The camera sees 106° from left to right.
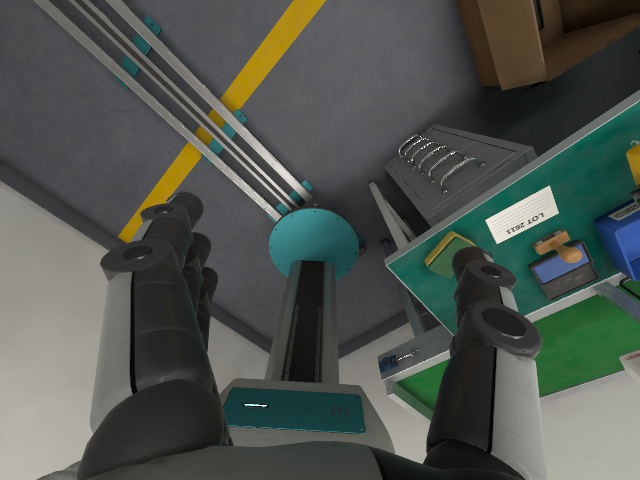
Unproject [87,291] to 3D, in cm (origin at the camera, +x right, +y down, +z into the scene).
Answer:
(-115.0, 25.5, 120.6)

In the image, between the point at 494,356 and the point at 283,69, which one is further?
the point at 283,69

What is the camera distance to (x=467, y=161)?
2.140ft

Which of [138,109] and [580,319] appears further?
[138,109]

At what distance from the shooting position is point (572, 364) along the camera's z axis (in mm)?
765

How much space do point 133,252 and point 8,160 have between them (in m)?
1.994

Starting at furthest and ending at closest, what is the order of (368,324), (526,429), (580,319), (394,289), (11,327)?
(368,324)
(394,289)
(11,327)
(580,319)
(526,429)

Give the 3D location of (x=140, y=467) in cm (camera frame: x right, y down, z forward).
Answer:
(-2.2, 2.7, 2.9)

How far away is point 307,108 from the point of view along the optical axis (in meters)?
1.094

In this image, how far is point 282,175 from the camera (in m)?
1.208

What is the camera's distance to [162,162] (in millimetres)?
1235

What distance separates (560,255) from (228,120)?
1220 mm

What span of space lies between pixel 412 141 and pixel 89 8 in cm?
139.2

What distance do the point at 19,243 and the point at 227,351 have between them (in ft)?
3.768

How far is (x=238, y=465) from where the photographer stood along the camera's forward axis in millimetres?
31

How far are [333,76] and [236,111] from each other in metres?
0.453

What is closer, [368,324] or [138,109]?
[138,109]

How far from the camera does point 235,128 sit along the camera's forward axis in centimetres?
110.8

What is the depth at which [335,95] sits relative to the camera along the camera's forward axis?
106.5cm

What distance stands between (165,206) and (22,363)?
142.3 cm

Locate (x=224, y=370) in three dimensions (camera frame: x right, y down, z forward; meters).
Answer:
(-0.583, 0.797, 1.489)

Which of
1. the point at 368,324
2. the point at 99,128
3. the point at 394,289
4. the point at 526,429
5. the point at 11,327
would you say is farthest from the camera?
the point at 368,324

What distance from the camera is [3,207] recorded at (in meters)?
1.154
